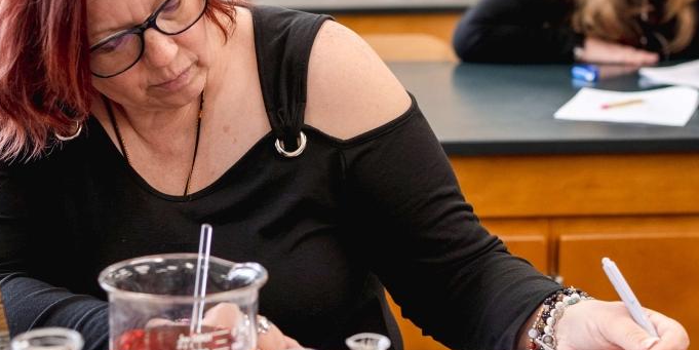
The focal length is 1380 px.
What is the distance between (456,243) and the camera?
1491 mm

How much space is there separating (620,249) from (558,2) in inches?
35.9

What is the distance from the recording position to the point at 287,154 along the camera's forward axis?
1.48 metres

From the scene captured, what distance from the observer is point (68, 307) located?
1347 millimetres

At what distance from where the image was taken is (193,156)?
1.50 metres

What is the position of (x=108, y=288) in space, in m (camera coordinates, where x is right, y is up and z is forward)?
(-0.18, -0.08, 1.01)

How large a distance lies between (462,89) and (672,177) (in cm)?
55

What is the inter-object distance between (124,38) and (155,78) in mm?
59

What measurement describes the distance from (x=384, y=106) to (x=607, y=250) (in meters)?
1.04

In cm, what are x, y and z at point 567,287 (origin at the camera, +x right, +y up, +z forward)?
(21, -11, 136)

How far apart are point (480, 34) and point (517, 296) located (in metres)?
1.77

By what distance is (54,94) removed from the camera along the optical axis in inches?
53.9

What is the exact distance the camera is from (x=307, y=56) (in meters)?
1.51

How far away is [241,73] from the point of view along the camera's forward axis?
153 centimetres

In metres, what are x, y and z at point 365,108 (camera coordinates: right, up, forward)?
(0.02, 0.07, 1.50)

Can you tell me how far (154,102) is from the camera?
4.66ft

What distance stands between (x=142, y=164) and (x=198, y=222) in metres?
0.10

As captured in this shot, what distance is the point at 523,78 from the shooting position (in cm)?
296
